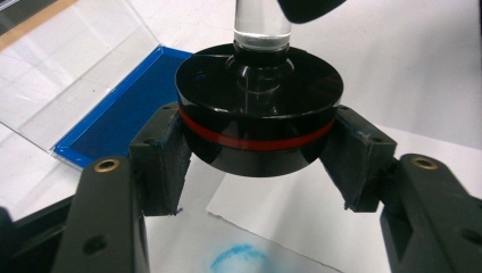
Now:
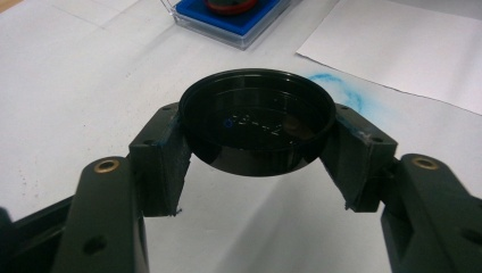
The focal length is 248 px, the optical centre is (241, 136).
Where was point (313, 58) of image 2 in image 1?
[229, 216]
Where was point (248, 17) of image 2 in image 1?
hidden
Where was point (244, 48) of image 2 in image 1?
hidden
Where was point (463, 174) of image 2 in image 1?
out of view
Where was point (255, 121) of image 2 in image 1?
moved
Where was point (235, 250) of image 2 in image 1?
out of view
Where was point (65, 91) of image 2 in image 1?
out of view
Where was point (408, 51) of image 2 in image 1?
hidden
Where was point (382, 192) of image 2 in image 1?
on the gripper
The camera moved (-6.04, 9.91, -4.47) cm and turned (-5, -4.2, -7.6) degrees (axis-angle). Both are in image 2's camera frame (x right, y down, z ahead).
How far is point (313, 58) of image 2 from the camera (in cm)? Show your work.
In image 1: (229, 216)
Lens distortion: small
Without the rotation = (229, 216) rotated by (5, 4.2, 7.6) degrees = (238, 192)
Shift in y = 192 - 58 = 134 px
Pixels from centre = 192 - 136 = 56 px
Depth = (focal length * move down - pixels from centre * move ahead) / shift = (248 * 9.91 - 56 * (-4.47)) / 134 = (2457.68 - (-250.32)) / 134 = 2708 / 134 = 20.2 cm
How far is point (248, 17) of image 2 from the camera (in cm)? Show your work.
In image 1: hidden, so can't triangulate
Depth by eye ≈ 21.8 cm
